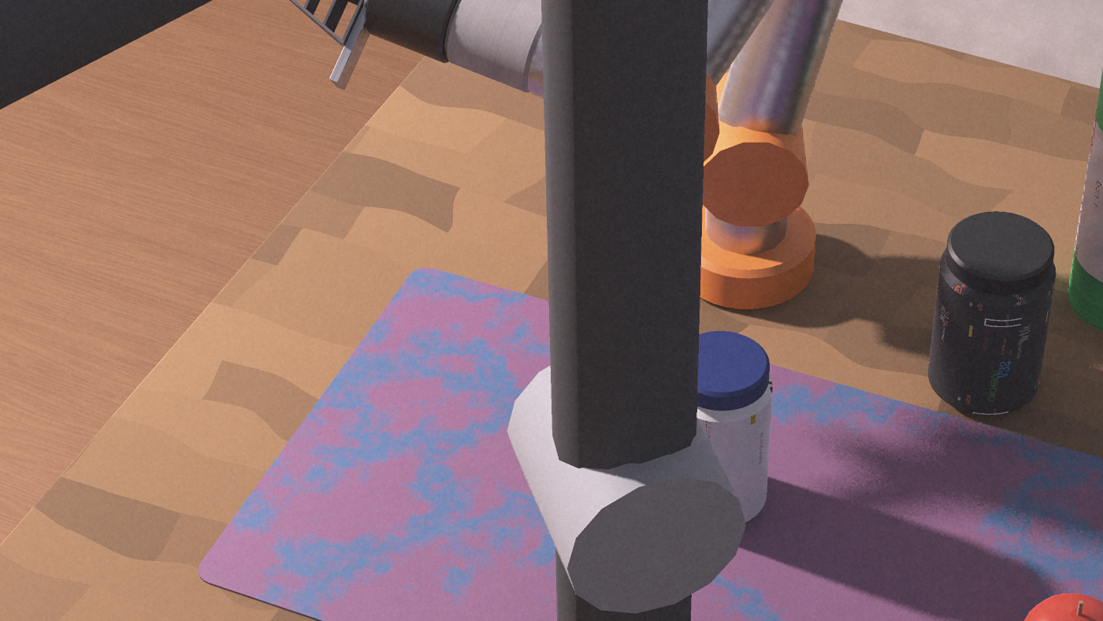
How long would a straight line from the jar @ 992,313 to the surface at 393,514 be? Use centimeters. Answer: roughly 38 cm
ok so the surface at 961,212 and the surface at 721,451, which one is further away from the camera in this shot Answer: the surface at 961,212
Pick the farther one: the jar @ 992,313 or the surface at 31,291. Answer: the surface at 31,291
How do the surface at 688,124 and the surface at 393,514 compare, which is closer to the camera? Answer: the surface at 688,124
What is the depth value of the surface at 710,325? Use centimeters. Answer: roughly 172 cm
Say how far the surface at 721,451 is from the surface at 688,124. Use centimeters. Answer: roughly 41 cm
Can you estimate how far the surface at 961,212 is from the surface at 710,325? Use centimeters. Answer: roughly 21 cm
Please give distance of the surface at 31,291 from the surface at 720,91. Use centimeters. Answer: roughly 125 cm
